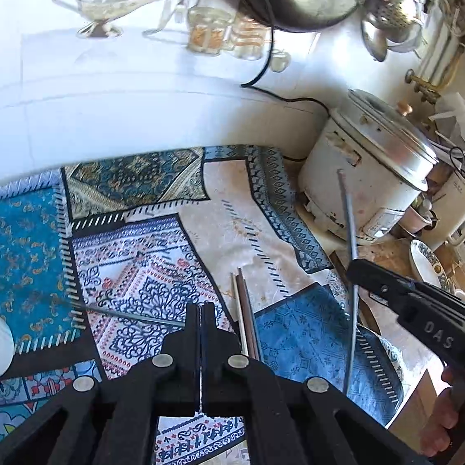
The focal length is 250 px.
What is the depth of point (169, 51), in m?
0.27
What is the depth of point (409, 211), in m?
0.49
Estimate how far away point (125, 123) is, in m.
0.33
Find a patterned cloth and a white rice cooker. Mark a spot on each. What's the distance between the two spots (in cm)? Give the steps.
Patterned cloth: at (115, 184), depth ≈ 39.6 cm
White rice cooker: at (385, 158), depth ≈ 31.8 cm
Difference across the image ≈ 44.8 cm
Depth difference = 39.6 - 31.8 = 7.8 cm
Straight-line distance = sqrt(difference across the image^2 + depth difference^2) = sqrt(44.8^2 + 7.8^2) = 45.5 cm
